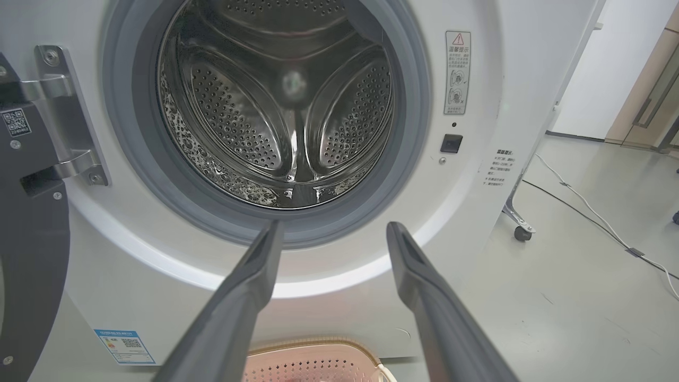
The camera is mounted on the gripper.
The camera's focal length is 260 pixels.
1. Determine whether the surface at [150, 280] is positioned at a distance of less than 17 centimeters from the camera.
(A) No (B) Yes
(A) No
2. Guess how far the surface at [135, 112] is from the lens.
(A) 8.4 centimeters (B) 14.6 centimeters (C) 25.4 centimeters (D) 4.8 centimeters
(C) 25.4 centimeters
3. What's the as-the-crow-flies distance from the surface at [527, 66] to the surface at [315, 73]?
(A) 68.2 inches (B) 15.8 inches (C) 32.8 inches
(B) 15.8 inches
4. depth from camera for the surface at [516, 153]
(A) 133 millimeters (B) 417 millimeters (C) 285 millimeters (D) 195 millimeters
(C) 285 millimeters
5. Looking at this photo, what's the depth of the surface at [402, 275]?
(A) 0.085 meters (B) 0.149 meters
(A) 0.085 meters
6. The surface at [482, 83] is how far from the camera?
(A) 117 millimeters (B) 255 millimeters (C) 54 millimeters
(B) 255 millimeters
